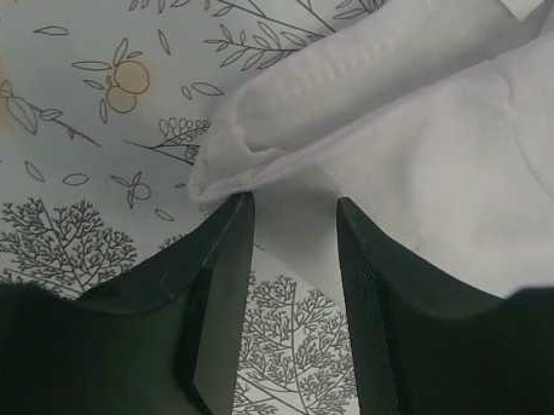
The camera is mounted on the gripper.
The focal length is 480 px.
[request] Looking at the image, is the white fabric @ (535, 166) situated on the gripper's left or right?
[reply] right
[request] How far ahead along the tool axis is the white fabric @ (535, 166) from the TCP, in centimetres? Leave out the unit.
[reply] 1.9
